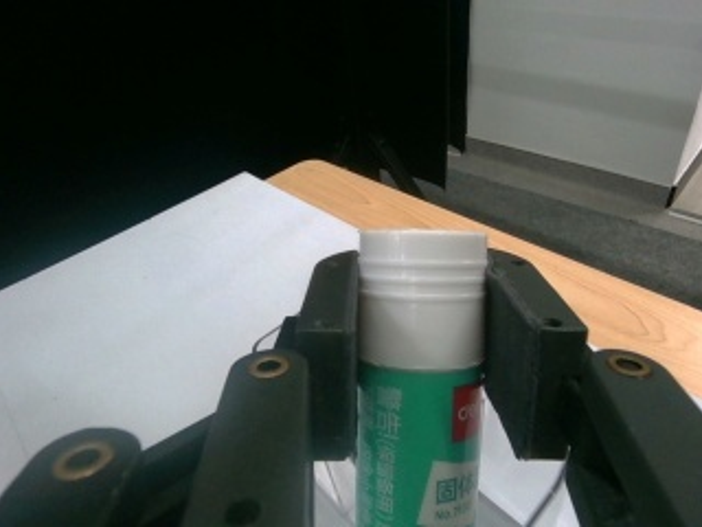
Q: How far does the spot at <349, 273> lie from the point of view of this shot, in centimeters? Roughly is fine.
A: Close to 9 cm.
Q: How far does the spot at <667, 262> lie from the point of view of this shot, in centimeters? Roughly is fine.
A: Close to 128 cm.
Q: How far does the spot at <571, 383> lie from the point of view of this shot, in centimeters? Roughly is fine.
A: Close to 7 cm.
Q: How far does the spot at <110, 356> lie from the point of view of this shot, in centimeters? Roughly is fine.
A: Close to 36 cm.
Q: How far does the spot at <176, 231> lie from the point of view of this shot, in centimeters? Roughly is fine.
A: Close to 49 cm.
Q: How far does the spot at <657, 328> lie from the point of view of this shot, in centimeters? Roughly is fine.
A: Close to 34 cm.
